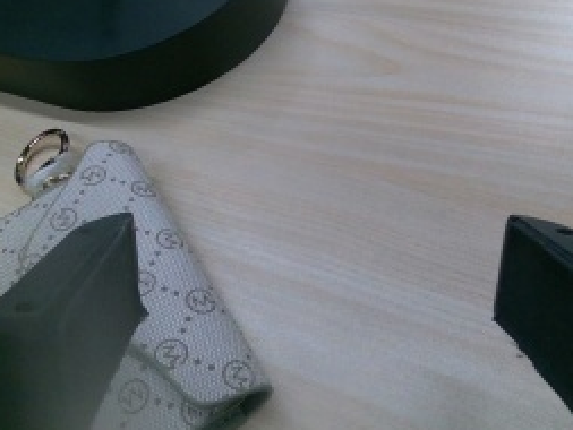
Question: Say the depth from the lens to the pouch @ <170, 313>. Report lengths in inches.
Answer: 5.2 inches

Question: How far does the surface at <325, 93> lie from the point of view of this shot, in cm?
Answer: 20.5 centimeters

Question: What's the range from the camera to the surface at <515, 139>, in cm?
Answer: 17.9 centimeters

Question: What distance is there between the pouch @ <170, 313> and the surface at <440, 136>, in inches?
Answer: 4.6 inches

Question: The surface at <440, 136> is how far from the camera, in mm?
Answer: 184 millimeters

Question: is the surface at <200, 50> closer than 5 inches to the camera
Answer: No

